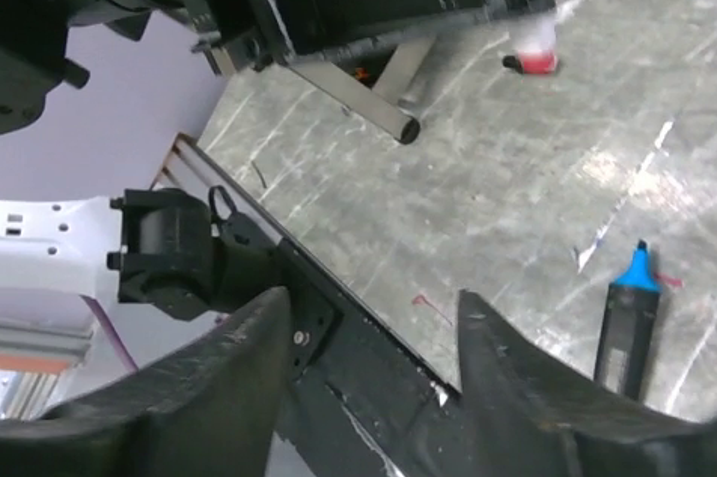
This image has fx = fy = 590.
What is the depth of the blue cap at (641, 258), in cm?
33.2
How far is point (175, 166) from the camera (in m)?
0.727
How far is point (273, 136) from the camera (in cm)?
61.1
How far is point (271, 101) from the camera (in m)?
0.630
